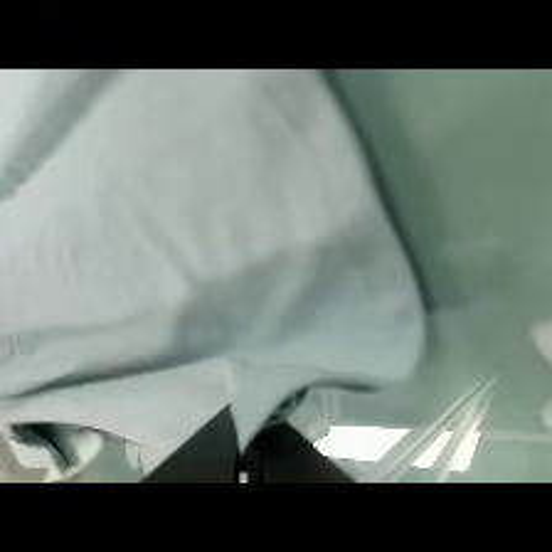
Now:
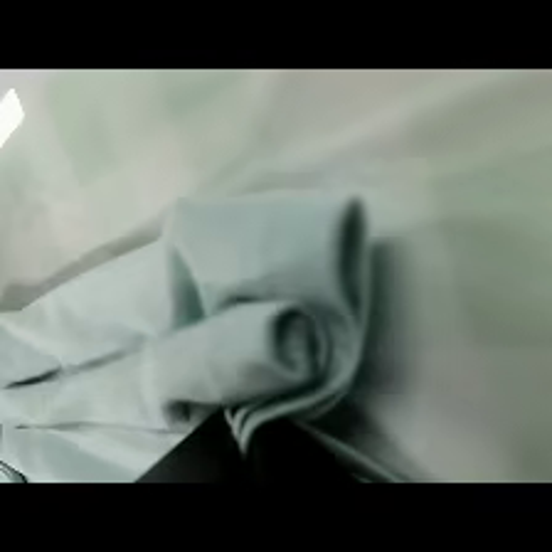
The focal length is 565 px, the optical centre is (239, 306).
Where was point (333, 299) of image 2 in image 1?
out of view
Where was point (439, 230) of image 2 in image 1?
out of view
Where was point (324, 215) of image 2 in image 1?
out of view
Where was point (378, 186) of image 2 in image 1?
out of view
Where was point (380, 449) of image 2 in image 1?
out of view
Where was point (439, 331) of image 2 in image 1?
out of view
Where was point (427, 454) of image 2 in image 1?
out of view
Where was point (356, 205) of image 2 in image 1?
out of view
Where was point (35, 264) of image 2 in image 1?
out of view
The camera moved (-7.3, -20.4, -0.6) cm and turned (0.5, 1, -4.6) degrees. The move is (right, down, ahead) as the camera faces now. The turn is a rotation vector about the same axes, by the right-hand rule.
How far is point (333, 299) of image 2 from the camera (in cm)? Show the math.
In image 1: out of view, so can't triangulate
Estimated depth ≈ 16.8 cm
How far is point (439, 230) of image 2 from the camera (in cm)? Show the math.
In image 1: out of view, so can't triangulate
Estimated depth ≈ 14.3 cm
